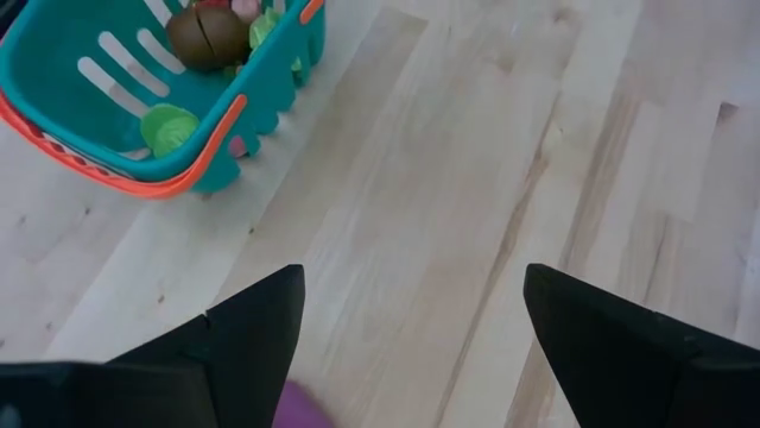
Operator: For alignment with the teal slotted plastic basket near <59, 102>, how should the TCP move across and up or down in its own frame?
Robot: 24.4 cm to the left, 3.9 cm up
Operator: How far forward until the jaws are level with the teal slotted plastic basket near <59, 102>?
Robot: 18.9 cm
